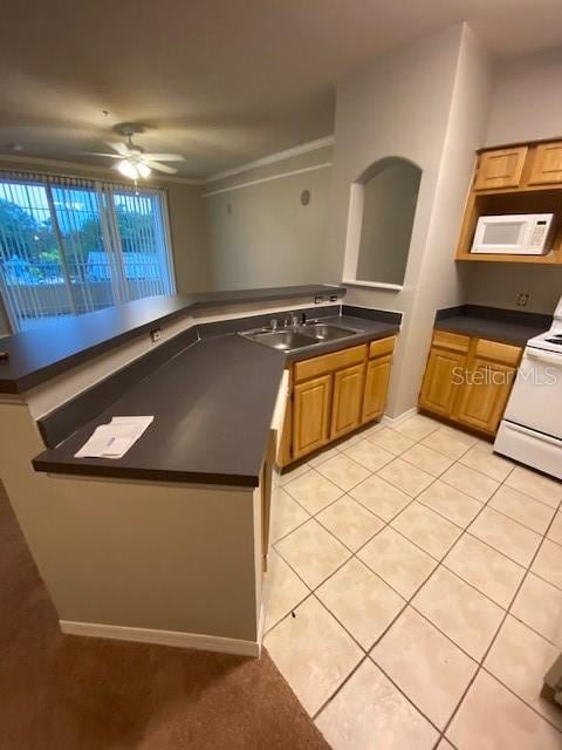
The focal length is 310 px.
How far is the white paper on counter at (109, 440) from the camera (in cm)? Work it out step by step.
Opposite edges: (74, 457), (153, 416)
Actual span ≈ 28.4 cm
Span in pixels = √((153 - 74)² + (457 - 416)²) = 89 px
Distance from the camera = focal length · actual span / span in pixels = 310 · 28.4 / 89 = 98.9 cm
